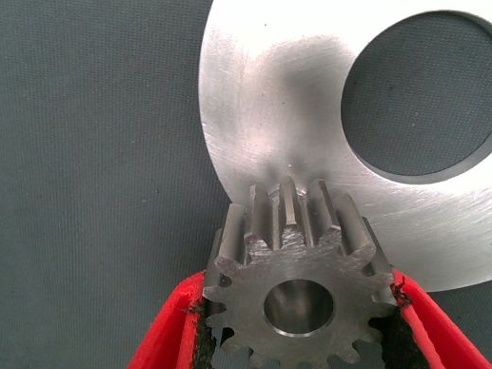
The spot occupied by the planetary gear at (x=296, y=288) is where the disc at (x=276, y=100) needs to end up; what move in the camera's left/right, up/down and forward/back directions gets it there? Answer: Right 0.4 centimetres, down 4.9 centimetres and back 2.3 centimetres
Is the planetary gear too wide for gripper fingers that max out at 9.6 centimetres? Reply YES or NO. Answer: NO
